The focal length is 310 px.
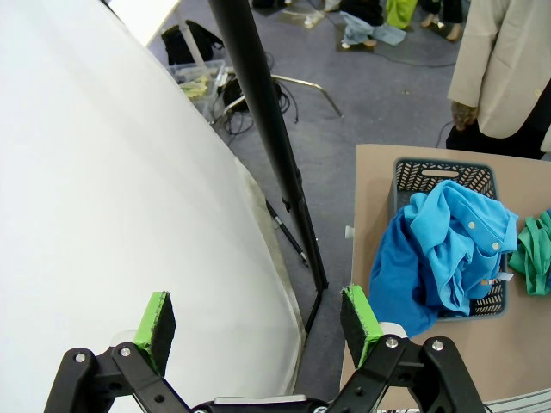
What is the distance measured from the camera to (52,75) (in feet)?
1.04

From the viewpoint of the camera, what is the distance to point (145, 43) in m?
1.12

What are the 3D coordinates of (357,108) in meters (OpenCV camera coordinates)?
(0.545, -0.639, 1.811)

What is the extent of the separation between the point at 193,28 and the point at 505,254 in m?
2.28

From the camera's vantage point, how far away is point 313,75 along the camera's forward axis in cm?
199.6

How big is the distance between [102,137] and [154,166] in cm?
15.5

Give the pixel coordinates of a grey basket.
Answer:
(442, 172)

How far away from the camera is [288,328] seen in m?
1.22

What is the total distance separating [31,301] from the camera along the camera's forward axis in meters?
0.20

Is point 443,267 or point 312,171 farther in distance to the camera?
point 312,171

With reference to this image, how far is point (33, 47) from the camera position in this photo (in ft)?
0.92

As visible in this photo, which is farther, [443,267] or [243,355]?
[243,355]

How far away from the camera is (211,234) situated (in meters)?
0.74

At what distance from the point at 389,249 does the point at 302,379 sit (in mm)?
1171

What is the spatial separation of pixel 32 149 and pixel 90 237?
119 mm

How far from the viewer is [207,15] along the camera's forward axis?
252.5cm

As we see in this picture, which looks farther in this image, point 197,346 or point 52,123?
point 197,346

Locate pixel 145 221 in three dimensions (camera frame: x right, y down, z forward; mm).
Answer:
(-187, 14, 445)
